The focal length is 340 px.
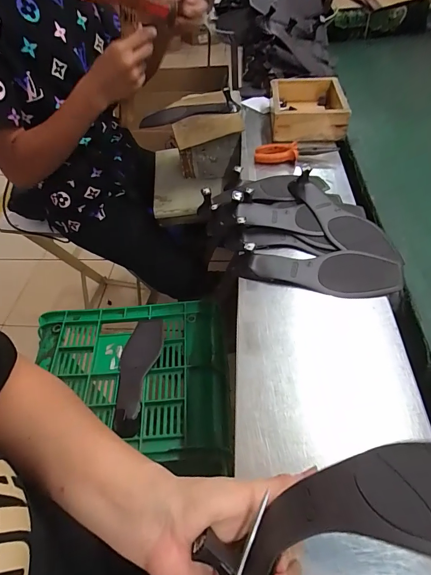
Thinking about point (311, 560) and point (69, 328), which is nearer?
point (311, 560)

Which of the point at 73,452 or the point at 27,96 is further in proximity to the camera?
the point at 27,96

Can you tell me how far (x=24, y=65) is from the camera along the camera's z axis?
24.95 inches

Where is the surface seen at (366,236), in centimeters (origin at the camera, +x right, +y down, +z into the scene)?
(22.6, -7.6, 52.0)

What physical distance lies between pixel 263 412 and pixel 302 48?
1.04 meters

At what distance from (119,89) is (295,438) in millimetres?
616

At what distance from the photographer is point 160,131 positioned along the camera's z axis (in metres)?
1.36

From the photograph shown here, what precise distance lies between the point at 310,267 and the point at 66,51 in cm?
66.3

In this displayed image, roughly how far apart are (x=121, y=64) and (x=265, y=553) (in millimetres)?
665

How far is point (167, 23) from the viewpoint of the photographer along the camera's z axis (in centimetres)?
62.9

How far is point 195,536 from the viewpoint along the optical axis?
0.745ft

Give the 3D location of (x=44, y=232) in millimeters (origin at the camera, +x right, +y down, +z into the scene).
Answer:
(-484, -156, 956)

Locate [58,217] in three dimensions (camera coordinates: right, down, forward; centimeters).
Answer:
(-40.1, -17.9, 86.1)

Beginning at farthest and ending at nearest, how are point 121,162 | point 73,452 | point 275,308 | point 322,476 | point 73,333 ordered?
1. point 121,162
2. point 73,333
3. point 275,308
4. point 73,452
5. point 322,476

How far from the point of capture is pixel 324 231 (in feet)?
1.73

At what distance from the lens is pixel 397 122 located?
88.2cm

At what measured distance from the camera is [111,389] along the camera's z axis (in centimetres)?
65.9

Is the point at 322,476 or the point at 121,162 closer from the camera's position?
the point at 322,476

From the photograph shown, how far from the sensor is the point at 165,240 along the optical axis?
98.9cm

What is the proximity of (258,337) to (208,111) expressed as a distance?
0.60 m

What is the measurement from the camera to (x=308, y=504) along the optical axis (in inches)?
8.68

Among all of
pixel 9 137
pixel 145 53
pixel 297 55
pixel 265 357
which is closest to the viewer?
pixel 265 357

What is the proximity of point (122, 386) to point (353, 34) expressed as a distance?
1.64 metres
